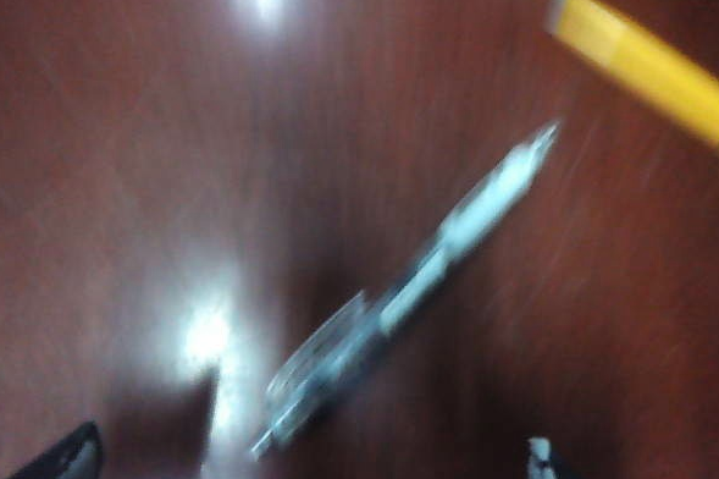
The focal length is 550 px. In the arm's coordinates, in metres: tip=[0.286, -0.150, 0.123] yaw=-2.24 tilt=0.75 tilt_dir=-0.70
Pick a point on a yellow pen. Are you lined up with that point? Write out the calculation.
Yellow pen: at (650, 69)
Where the gripper would land if it went straight down: (328, 412)
Error right in the picture ≈ 0.112 m
Error up in the picture ≈ 0.121 m
Picture right, in the arm's axes = (cos(yaw), sin(yaw)) = (cos(-2.24), sin(-2.24)) = (-0.620, -0.784)
Picture up, in the arm's axes = (-sin(yaw), cos(yaw)) = (0.784, -0.620)
Move = error right × picture right + error up × picture up = 0.112 × (-0.620, -0.784) + 0.121 × (0.784, -0.620) = (0.025, -0.163) m
Target = tip + move = (0.286, -0.150) + (0.025, -0.163) = (0.311, -0.313) m
Length of the move = √(0.025² + (-0.163)²) = 0.165 m
Lined up (within 0.02 m)? 0.165 ≥ 0.02, so no
